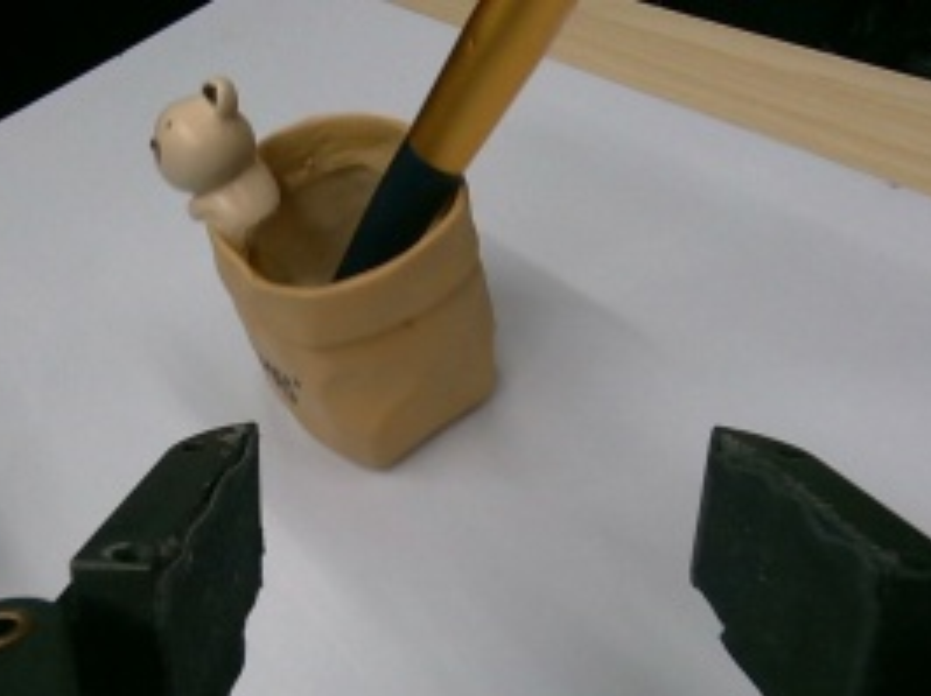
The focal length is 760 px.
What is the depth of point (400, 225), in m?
0.198
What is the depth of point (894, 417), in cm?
21.1
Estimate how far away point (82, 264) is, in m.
0.339
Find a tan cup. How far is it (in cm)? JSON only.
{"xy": [372, 341], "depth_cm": 19.5}
